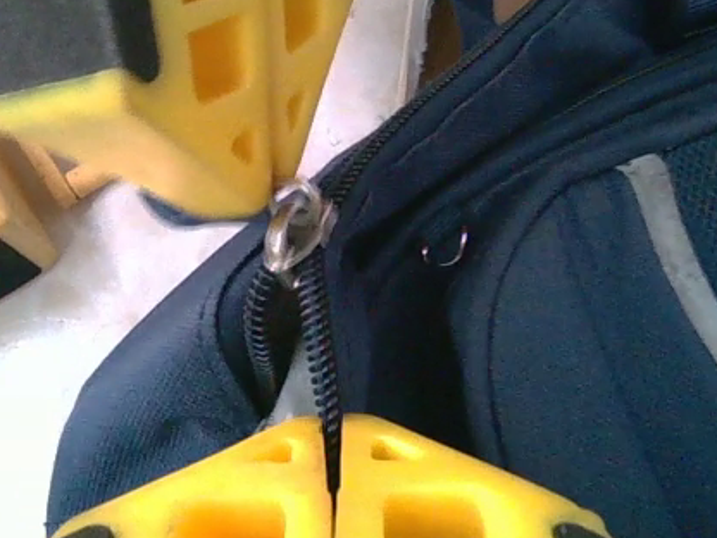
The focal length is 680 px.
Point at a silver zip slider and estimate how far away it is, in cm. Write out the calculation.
Position in the image: (305, 218)
Opposite edges: (265, 266), (320, 193)
Size in pixels = sqrt((320 - 265)^2 + (266 - 193)^2) = 91 px
Physical size ≈ 1.4 cm
Distance from the camera = focal length * physical size / size in pixels = 680 * 1.4 / 91 = 10.5 cm
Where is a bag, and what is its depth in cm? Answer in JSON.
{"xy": [592, 273], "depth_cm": 12.7}
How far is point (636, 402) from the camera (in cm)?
12.1
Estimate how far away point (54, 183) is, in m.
0.242
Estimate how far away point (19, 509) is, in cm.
21.4
